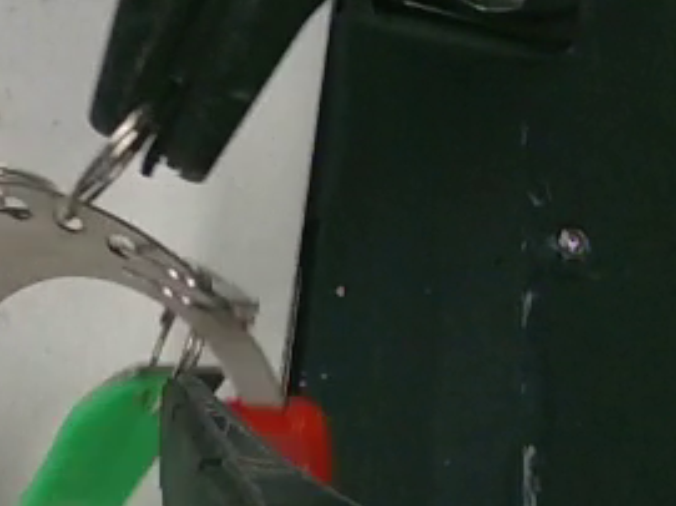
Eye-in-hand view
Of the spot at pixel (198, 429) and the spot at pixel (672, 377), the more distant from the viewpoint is the spot at pixel (672, 377).
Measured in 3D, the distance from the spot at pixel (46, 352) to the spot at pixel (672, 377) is 17.8 cm.
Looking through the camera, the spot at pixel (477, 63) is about 38.8 cm away.
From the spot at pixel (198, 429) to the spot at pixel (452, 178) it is 24.7 cm.
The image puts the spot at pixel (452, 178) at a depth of 35.6 cm.
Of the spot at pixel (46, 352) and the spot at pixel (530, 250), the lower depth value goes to the spot at pixel (46, 352).
